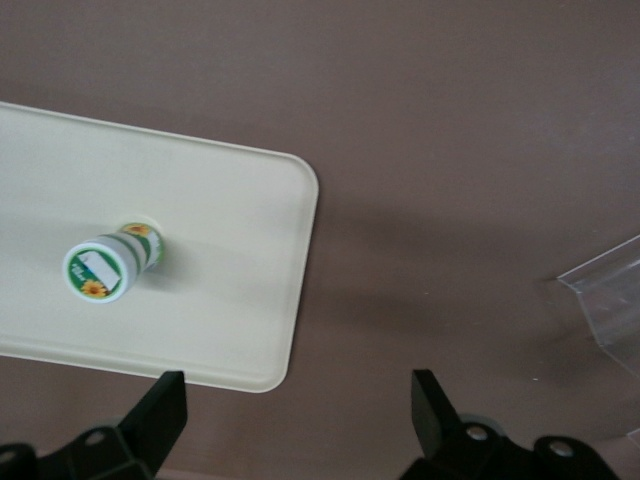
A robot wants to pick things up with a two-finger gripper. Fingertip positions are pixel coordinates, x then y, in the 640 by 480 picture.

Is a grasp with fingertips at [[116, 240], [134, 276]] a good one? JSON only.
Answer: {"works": false, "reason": "too_narrow"}

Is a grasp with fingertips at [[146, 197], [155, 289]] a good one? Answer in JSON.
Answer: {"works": false, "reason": "slips"}

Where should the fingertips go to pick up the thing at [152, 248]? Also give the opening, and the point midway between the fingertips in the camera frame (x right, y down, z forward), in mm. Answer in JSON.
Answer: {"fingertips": [[87, 227], [139, 296]], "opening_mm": 76, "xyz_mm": [-189, 20, 344]}

